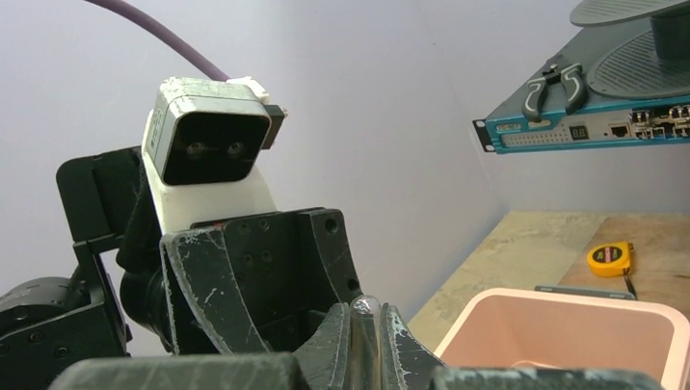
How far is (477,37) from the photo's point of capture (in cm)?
71.5

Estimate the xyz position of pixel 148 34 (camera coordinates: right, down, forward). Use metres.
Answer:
(-0.243, -0.200, 0.543)

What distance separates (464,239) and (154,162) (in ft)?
2.431

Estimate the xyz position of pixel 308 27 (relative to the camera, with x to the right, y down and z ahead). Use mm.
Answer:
(-55, -258, 660)

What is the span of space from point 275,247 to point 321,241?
2.2cm

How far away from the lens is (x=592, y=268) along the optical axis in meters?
0.582

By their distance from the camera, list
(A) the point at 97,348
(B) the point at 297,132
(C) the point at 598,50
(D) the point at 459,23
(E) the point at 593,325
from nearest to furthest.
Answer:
1. (A) the point at 97,348
2. (E) the point at 593,325
3. (C) the point at 598,50
4. (B) the point at 297,132
5. (D) the point at 459,23

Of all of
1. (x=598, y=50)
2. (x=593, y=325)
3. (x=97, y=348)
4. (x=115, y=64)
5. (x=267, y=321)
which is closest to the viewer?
(x=267, y=321)

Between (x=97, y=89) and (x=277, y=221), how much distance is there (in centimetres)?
42.8

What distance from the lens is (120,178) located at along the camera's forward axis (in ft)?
0.775

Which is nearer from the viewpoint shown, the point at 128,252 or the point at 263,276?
the point at 263,276

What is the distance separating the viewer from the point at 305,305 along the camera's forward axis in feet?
0.667

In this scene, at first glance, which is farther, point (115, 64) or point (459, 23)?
point (459, 23)

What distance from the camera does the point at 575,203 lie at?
759mm

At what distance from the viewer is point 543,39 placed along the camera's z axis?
63.1 cm

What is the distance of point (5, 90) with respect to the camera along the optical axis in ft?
1.554

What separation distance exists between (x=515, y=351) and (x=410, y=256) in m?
0.307

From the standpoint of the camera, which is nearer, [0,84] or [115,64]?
[0,84]

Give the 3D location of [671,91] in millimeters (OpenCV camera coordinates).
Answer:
(248, -79, 302)

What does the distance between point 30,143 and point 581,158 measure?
0.786m

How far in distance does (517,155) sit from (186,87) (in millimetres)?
740

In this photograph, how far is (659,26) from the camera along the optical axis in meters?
0.341

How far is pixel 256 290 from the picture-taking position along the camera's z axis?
191mm
